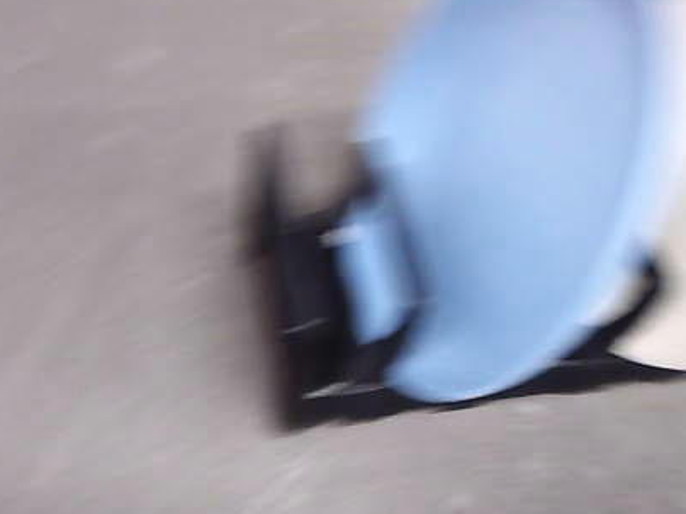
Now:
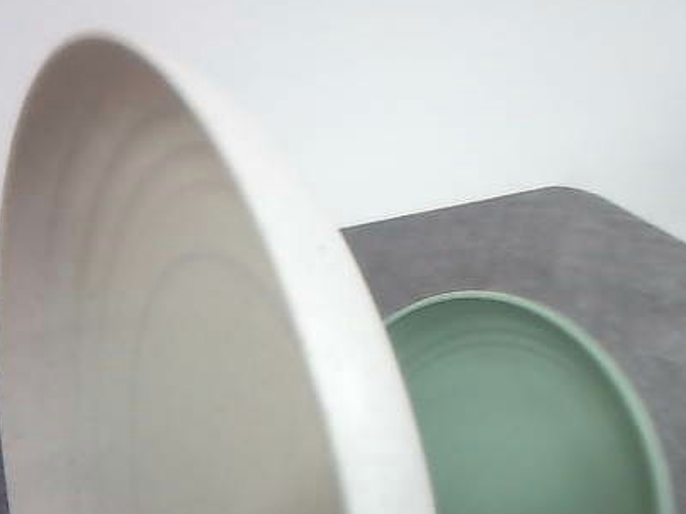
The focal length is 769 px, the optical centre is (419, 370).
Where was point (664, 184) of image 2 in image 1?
out of view
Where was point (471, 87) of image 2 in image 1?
out of view
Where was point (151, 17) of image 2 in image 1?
out of view
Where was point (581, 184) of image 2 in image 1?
out of view
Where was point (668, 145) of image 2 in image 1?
out of view
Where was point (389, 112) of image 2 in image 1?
out of view
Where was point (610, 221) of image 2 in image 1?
out of view
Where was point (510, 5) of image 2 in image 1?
out of view
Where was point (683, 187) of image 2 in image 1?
out of view
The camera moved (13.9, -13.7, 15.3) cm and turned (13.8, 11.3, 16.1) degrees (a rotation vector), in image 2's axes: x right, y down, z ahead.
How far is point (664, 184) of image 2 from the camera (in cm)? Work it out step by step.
Same point in image 1: out of view, so can't triangulate
Depth ≈ 103.4 cm
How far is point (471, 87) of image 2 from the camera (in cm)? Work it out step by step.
Same point in image 1: out of view, so can't triangulate
Depth ≈ 76.1 cm
